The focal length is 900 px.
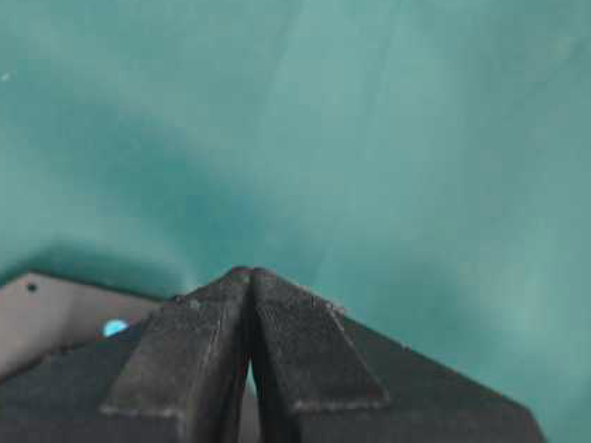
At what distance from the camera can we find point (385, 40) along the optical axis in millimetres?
429

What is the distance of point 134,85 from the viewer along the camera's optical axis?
418 millimetres

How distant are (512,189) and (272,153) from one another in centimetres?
12.3

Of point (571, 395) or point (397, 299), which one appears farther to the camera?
point (397, 299)

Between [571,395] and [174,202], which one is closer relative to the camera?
[571,395]

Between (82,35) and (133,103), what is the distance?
0.04 m

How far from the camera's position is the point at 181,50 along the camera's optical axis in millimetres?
416

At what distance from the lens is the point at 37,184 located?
1.389 feet

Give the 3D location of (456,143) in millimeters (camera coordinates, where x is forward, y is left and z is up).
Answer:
(448, -79, 38)

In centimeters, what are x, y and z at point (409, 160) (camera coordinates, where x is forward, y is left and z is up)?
(44.7, -5.6, 3.0)

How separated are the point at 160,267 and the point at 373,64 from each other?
143 mm

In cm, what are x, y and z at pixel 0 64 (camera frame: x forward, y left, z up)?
(40.6, 13.5, 7.2)

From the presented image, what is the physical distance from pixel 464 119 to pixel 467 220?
52 mm

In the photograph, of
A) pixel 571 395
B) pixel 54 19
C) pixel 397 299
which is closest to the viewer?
pixel 571 395

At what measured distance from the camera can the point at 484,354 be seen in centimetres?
13.7

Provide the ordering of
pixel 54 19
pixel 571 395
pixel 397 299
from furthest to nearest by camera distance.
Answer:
pixel 397 299
pixel 54 19
pixel 571 395

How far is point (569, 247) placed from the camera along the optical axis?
473 mm

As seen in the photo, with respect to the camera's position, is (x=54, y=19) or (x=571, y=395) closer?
(x=571, y=395)

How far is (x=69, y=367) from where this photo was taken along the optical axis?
0.300 ft

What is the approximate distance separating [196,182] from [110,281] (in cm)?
6.6

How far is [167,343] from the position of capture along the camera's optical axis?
0.09 metres

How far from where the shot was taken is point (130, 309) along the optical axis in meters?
0.44

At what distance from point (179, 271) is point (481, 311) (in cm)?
32.0
